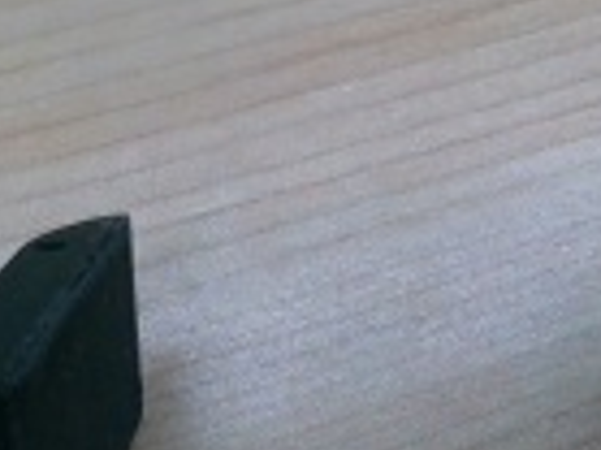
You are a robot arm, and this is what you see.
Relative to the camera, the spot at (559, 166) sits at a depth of 4.8 inches.
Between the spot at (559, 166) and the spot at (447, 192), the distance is 0.6 inches.
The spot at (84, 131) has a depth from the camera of 5.0 inches.
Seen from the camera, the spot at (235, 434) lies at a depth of 4.1 inches.
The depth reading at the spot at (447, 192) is 4.8 inches.
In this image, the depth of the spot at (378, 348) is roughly 4.3 inches.
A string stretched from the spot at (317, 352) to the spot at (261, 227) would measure 0.7 inches.
